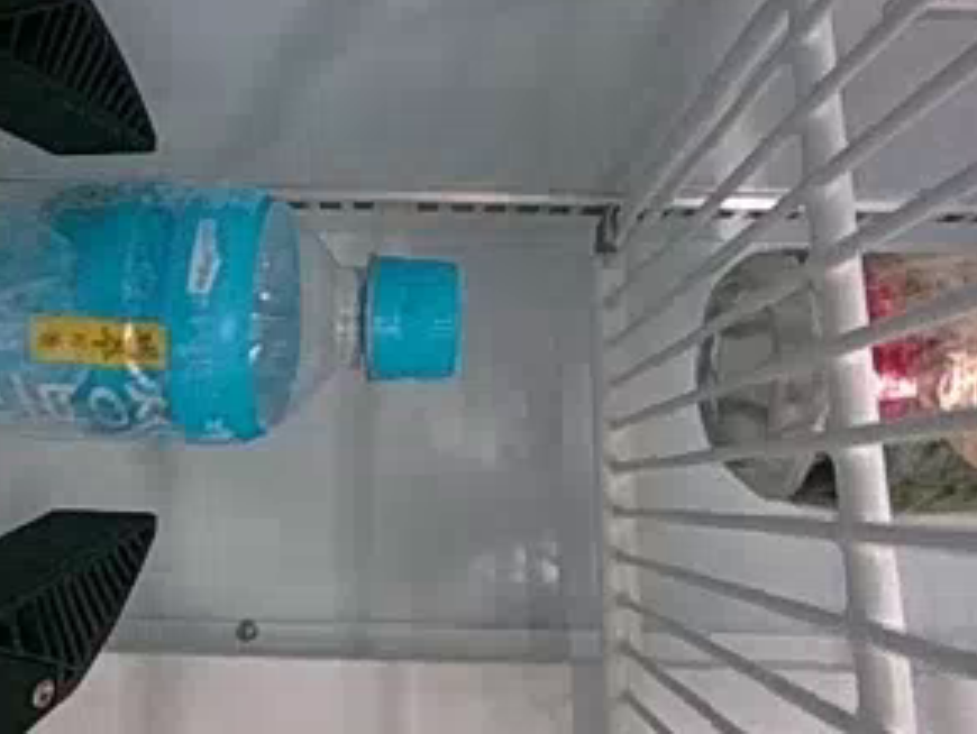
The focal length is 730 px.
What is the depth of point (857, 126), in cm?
24.9
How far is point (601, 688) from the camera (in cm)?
28.9
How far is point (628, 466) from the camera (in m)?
0.266
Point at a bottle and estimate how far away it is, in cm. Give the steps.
Pixel: (109, 311)
Opposite edges: (129, 434), (134, 185)
Size in pixels = √((134 − 129)² + (434 − 185)²) = 249 px
True size ≈ 5.6 cm
Distance = focal length × true size / size in pixels = 730 × 5.6 / 249 = 16.4 cm
